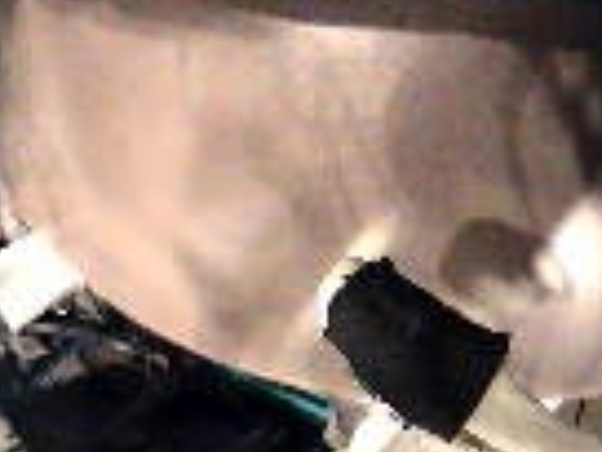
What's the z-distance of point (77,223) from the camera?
The depth is 7.7 inches.
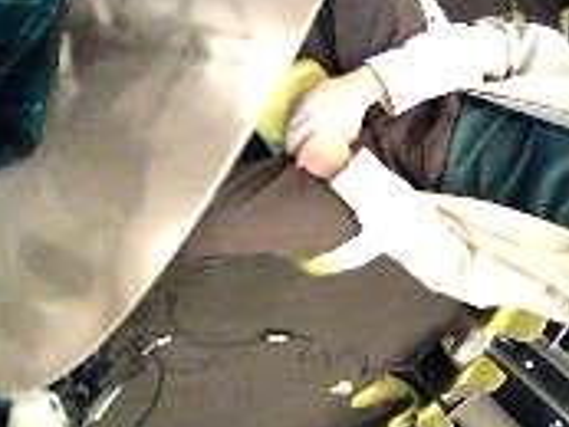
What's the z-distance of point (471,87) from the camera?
The depth is 12.5 inches.
